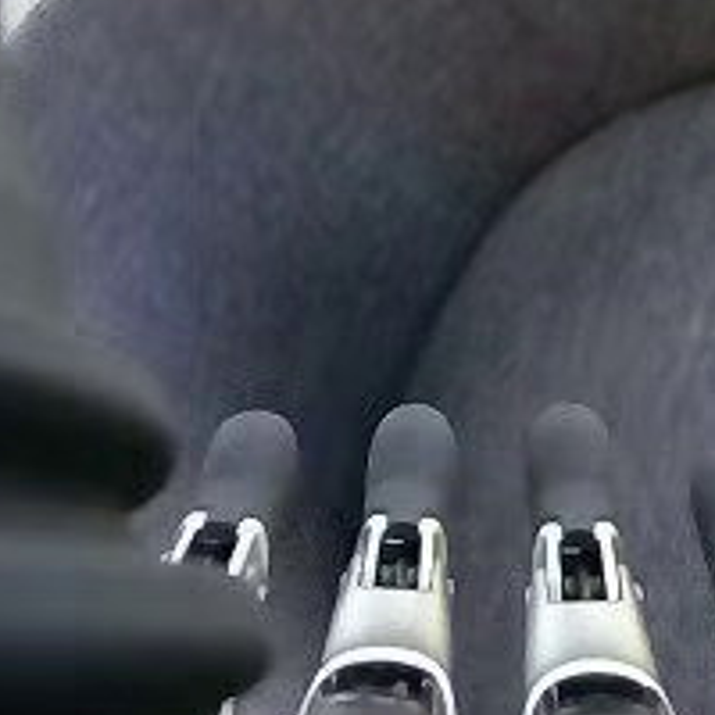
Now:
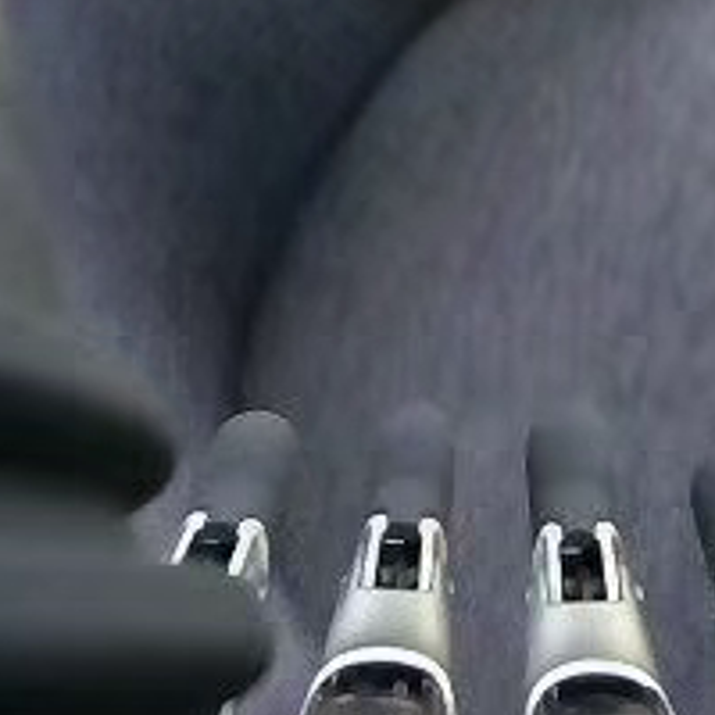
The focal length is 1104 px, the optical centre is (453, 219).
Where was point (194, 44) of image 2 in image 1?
[281, 255]
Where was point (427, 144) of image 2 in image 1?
[528, 322]
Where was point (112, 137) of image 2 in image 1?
[208, 355]
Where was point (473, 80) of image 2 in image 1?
[566, 253]
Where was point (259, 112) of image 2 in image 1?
[347, 315]
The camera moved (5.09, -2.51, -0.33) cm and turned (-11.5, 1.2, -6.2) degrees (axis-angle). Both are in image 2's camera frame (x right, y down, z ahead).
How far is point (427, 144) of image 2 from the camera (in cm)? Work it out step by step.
In image 1: (528, 322)
Lens distortion: small
Corrected for the turn = (528, 322) rotated by (11.5, -1.2, 6.2) degrees = (505, 106)
Parallax in x = 505 - 427 = 78 px
Pixels from centre = 505 - 453 = 52 px
Depth = (focal length · move right - pixels from centre · move ahead) / parallax = (1104 · 5.09 - 52 · (-0.33)) / 78 = (5619.36 - (-17.16)) / 78 = 5636.52 / 78 = 72.3 cm
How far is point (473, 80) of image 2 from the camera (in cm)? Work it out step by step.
In image 1: (566, 253)
Lens distortion: small
Corrected for the turn = (566, 253) rotated by (11.5, -1.2, 6.2) degrees = (552, 41)
Parallax in x = 552 - 473 = 79 px
Pixels from centre = 552 - 453 = 99 px
Depth = (focal length · move right - pixels from centre · move ahead) / parallax = (1104 · 5.09 - 99 · (-0.33)) / 79 = (5619.36 - (-32.67)) / 79 = 5652.03 / 79 = 71.5 cm
